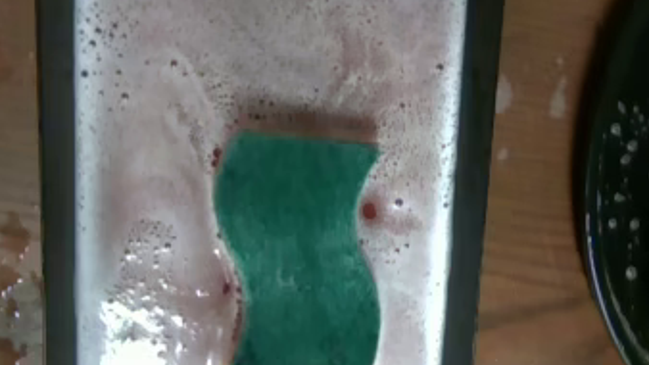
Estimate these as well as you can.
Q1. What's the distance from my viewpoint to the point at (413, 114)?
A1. 0.301 meters

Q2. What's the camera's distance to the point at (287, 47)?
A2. 0.292 meters

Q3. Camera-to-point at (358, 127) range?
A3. 0.299 meters

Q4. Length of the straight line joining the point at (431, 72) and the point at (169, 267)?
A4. 0.153 meters

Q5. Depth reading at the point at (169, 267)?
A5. 0.292 meters

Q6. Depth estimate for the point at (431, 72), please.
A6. 0.300 meters

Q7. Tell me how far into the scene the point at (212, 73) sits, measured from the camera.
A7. 0.288 meters

